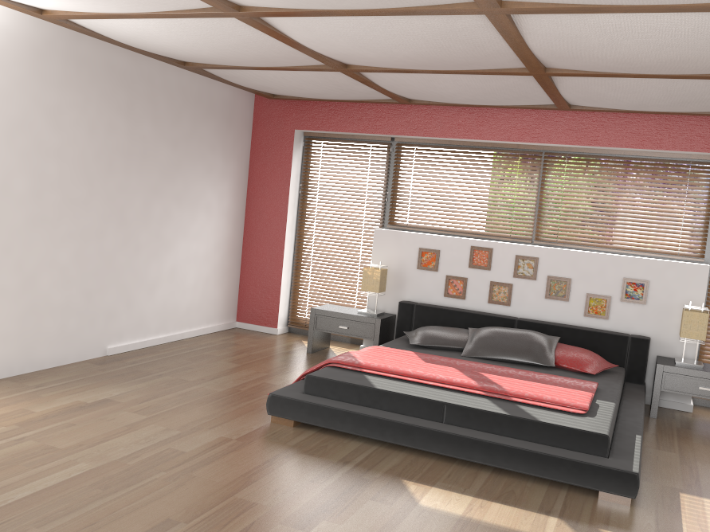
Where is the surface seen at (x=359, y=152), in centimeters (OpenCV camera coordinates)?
(5, -113, 706)

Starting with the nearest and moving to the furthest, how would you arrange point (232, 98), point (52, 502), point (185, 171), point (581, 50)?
point (52, 502) < point (581, 50) < point (185, 171) < point (232, 98)

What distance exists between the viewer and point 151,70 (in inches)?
230

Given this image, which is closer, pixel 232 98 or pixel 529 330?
pixel 529 330

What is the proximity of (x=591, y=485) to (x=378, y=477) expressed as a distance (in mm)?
1112

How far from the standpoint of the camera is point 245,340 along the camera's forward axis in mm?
6862

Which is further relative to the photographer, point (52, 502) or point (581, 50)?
point (581, 50)

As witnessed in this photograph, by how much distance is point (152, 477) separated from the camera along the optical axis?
344cm

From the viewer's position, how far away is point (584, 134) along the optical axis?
6036mm

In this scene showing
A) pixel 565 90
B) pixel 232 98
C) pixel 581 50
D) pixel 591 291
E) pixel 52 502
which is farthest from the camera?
pixel 232 98

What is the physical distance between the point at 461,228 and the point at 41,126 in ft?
12.2

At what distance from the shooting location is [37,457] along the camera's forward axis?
11.7ft

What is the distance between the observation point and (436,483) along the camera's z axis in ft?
12.1

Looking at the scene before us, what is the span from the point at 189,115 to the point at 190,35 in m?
2.06

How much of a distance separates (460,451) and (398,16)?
2354mm

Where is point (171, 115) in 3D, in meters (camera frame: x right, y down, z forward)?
(-1.58, -1.30, 6.13)

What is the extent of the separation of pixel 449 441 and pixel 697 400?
3107 mm

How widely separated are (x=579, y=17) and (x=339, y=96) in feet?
10.5

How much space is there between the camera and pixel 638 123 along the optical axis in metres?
5.86

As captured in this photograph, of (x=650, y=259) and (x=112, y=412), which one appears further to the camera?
(x=650, y=259)

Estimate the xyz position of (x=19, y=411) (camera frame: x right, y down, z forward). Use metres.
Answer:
(-1.99, 0.86, 4.21)

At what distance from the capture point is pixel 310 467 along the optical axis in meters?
3.75

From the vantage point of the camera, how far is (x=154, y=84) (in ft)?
19.3
